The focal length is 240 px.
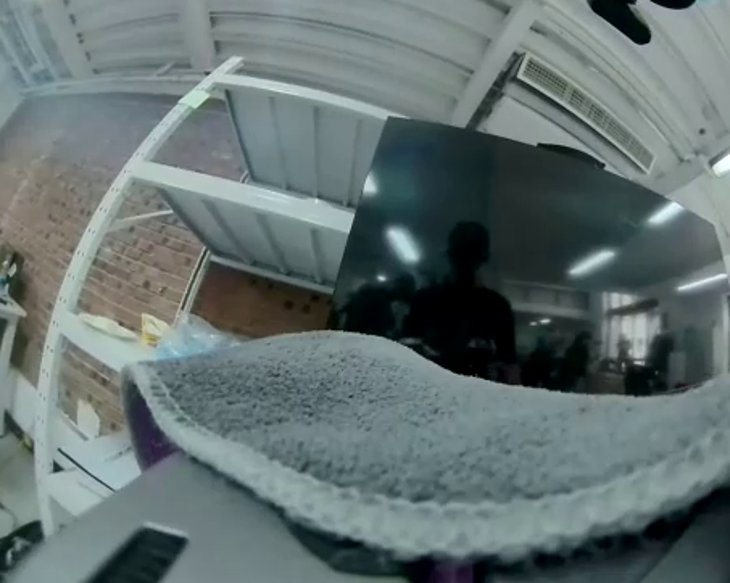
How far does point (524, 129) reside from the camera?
3.530 feet

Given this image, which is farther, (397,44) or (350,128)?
(397,44)

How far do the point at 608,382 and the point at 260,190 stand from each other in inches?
34.09

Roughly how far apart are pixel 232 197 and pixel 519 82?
150.7 cm

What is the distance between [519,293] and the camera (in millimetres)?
388

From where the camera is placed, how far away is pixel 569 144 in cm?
101.8

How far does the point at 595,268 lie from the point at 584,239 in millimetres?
69

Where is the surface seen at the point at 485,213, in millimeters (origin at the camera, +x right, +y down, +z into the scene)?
(236, -156, 430)

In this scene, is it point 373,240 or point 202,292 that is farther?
point 202,292

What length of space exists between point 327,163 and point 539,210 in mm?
843

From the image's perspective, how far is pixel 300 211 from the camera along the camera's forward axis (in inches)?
21.37

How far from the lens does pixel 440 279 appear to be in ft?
1.364

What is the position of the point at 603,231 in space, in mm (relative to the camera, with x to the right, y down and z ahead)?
(534, -132, 381)

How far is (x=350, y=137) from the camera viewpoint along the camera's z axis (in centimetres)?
79.6

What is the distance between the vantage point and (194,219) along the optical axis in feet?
2.536

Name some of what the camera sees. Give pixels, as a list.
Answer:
- grey cloth (455, 429)

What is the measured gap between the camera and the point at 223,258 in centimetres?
105.7

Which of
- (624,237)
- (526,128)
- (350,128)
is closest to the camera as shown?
(624,237)
